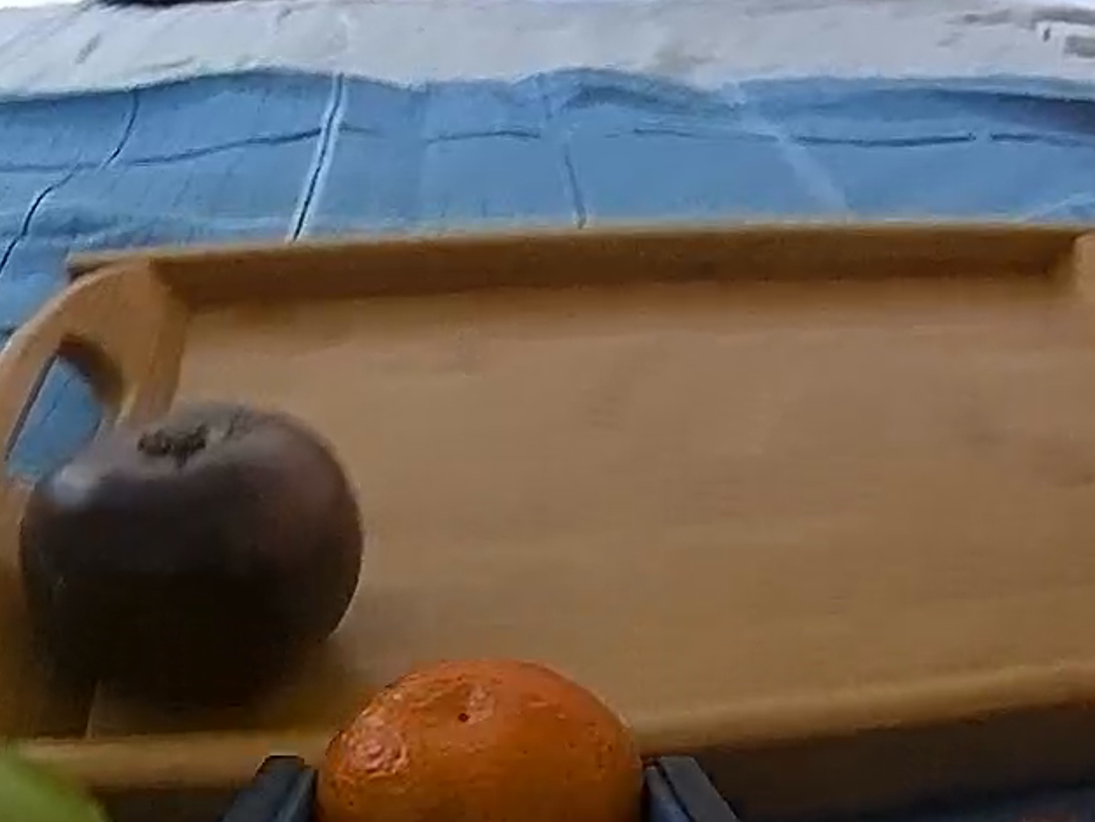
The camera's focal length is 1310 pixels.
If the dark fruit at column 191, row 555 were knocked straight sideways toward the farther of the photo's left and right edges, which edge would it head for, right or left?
Right

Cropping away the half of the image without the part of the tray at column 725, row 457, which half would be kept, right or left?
Right

